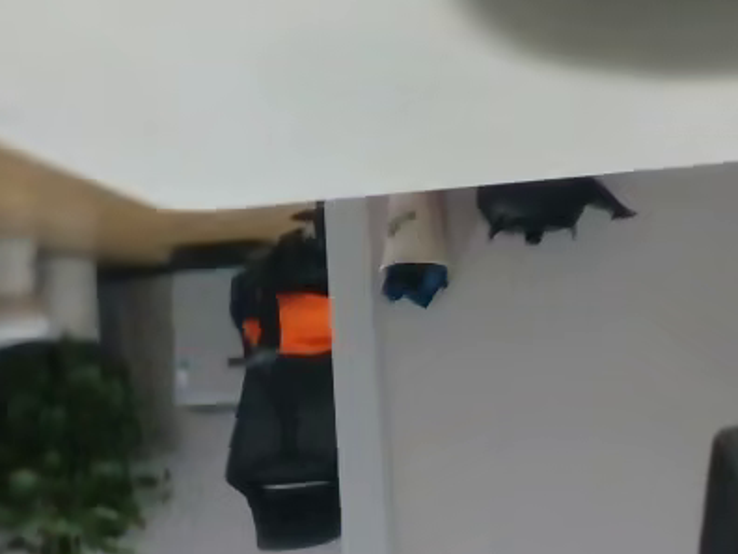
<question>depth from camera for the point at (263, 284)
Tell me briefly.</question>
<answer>The point at (263, 284) sits about 3.47 metres away.</answer>
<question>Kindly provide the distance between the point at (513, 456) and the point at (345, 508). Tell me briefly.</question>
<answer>Approximately 0.24 metres.</answer>
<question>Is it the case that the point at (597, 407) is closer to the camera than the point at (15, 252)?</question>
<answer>yes</answer>
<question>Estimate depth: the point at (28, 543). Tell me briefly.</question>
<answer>5.62 metres from the camera.</answer>
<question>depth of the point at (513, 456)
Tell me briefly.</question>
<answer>Estimated at 1.45 metres.</answer>
